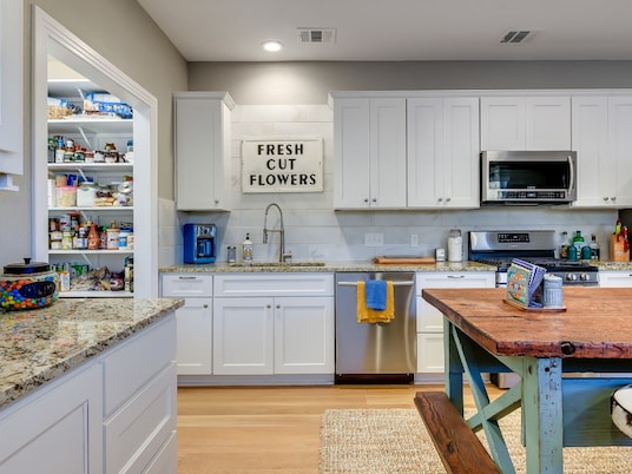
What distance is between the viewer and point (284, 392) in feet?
10.0

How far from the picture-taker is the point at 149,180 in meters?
2.92

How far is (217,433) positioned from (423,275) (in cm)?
177

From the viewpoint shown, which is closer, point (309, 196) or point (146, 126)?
point (146, 126)

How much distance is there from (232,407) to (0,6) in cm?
245

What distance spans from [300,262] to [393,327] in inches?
39.7

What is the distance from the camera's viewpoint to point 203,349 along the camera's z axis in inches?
123

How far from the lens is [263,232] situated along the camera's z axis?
3704mm

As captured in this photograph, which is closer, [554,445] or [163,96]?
[554,445]

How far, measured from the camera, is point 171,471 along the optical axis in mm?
1605

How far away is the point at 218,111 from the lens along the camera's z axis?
339cm

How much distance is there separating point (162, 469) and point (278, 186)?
8.34ft

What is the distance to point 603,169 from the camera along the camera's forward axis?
3.32 m

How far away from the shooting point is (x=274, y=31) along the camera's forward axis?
3.10m

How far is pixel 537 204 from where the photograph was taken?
331cm

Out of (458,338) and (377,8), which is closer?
(458,338)

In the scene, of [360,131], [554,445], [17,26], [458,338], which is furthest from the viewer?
[360,131]

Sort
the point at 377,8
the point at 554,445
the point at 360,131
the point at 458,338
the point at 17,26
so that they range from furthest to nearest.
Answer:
the point at 360,131
the point at 377,8
the point at 458,338
the point at 17,26
the point at 554,445

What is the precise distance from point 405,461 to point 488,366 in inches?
30.0

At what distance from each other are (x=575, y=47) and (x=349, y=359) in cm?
315

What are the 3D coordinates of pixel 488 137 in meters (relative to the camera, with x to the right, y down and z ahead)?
(1.43, -0.83, 3.34)

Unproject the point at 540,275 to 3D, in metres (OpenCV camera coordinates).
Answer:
(0.78, 0.13, 1.40)

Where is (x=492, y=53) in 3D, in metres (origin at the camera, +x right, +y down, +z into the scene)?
(1.52, -1.58, 3.46)
